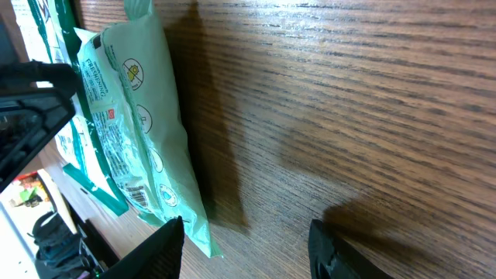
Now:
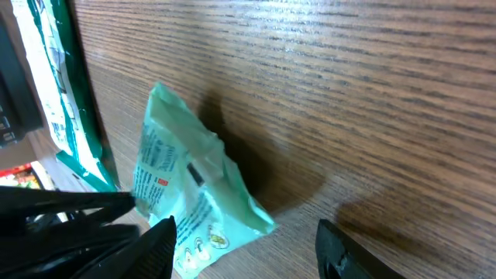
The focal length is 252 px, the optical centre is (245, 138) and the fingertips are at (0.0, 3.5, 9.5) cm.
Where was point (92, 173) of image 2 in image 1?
[101, 188]
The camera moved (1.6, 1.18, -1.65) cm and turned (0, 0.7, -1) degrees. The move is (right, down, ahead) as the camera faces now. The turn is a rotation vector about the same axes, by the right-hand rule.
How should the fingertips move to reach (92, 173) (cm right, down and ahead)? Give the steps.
Same point in image 1: (101, 188)
Lens distortion: small
Without the rotation = (101, 188) rotated by (0, -0.7, 1) degrees = (96, 186)
Shift in y = 186 - 173 = 13 px
Pixels from centre = 186 - 138 = 48 px
Depth = (focal length × move down - pixels from centre × move ahead) / shift = (252 × 1.18 - 48 × (-1.65)) / 13 = (297.36 - (-79.2)) / 13 = 376.56 / 13 = 29.0 cm
Right of the camera ≈ -17.8 cm
Down from the camera ≈ 4.0 cm
From the fingertips = (right, down, depth) - fingertips = (-17.8, 4.0, 29.0) - (0.0, 3.5, 9.5) = (-17.8, 0.5, 19.5) cm
Is that point where the fingertips would close? no
